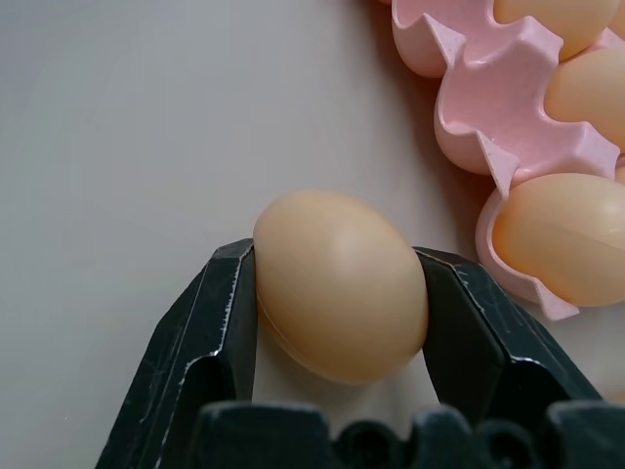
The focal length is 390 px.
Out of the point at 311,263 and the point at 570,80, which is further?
the point at 570,80

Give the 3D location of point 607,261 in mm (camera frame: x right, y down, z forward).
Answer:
(77, 7, 98)

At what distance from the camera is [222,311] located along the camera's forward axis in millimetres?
65

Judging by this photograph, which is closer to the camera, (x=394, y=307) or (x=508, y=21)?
(x=394, y=307)

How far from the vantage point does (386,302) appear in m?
0.076

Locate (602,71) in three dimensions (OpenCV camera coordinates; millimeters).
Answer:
(95, -52, 123)

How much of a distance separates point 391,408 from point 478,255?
2.25 inches

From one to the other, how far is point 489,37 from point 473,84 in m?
0.023

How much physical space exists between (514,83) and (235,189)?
99 millimetres

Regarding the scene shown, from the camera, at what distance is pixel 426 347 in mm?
86

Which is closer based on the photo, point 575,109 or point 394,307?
point 394,307

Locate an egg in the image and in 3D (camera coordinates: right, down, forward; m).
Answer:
(341, 285), at (0.006, 0.010, 0.076)

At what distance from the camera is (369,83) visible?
0.151 meters

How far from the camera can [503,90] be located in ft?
0.422

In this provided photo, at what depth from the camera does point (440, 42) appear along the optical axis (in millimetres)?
119

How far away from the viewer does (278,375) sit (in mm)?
94

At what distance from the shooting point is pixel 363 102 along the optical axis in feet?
0.478

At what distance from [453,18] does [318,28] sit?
52 millimetres
